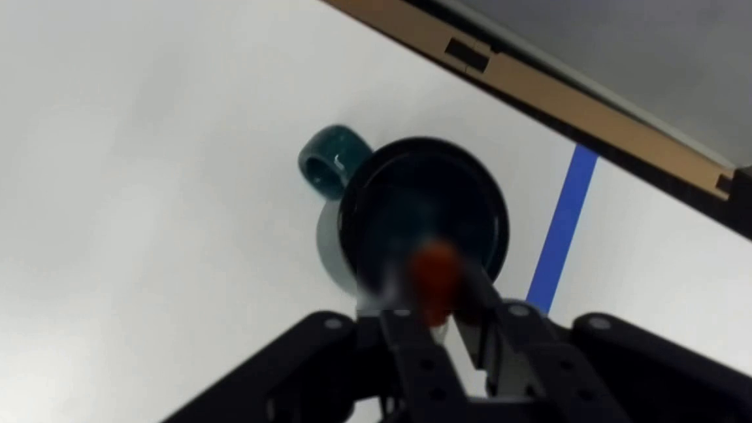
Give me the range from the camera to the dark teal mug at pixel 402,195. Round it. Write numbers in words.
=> twenty-five centimetres
